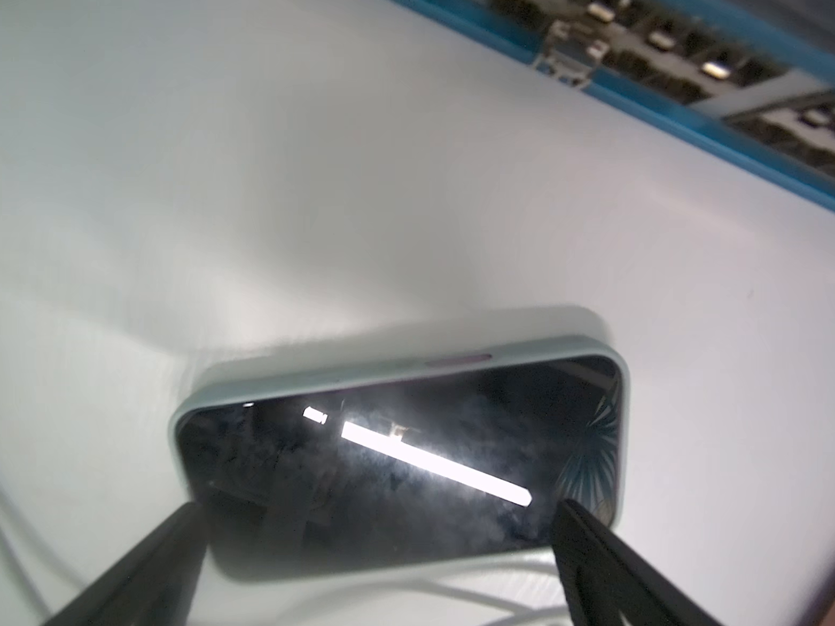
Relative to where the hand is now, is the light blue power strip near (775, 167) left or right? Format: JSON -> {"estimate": "right"}
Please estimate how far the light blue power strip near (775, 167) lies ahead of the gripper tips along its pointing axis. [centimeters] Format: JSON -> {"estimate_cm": 4.5}
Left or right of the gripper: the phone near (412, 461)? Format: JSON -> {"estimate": "right"}
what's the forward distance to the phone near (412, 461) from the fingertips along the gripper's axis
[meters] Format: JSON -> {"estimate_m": 0.025}
